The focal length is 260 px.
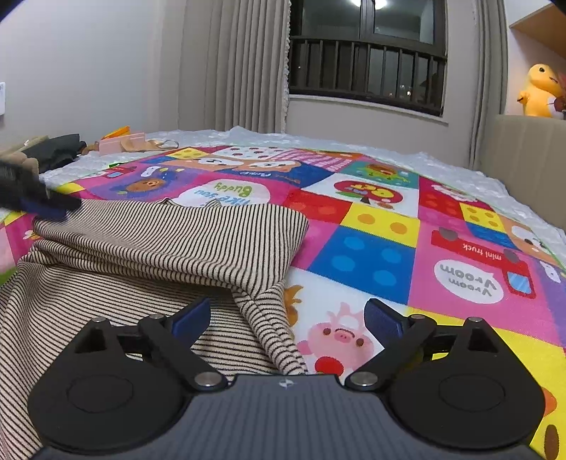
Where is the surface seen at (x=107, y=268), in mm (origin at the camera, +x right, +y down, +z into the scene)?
(-151, 24, 185)

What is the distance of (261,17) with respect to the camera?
157.6 cm

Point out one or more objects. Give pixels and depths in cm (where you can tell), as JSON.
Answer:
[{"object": "white quilted bed cover", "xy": [452, 170]}, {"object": "colourful play mat", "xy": [382, 255], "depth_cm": 26.3}, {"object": "striped shirt", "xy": [142, 244], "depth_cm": 18.2}, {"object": "pink box", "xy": [122, 145], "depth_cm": 82.9}]

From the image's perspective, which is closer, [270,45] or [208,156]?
[208,156]

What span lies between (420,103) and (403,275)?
2.067 metres

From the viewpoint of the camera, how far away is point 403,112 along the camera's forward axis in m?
1.733

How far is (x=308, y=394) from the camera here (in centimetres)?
5.0

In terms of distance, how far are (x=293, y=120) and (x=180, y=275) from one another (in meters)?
2.128

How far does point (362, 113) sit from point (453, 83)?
0.821 m

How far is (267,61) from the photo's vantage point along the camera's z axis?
5.734 feet

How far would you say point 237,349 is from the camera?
0.451ft

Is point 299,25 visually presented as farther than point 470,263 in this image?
Yes

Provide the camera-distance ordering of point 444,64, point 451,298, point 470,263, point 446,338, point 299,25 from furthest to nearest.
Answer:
point 299,25, point 444,64, point 470,263, point 451,298, point 446,338

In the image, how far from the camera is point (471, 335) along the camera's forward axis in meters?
0.070

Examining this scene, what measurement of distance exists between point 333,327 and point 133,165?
2.075ft

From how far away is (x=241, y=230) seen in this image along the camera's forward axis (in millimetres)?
191

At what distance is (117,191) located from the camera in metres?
0.414

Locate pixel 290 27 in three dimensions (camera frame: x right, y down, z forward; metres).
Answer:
(0.040, -1.800, 1.710)
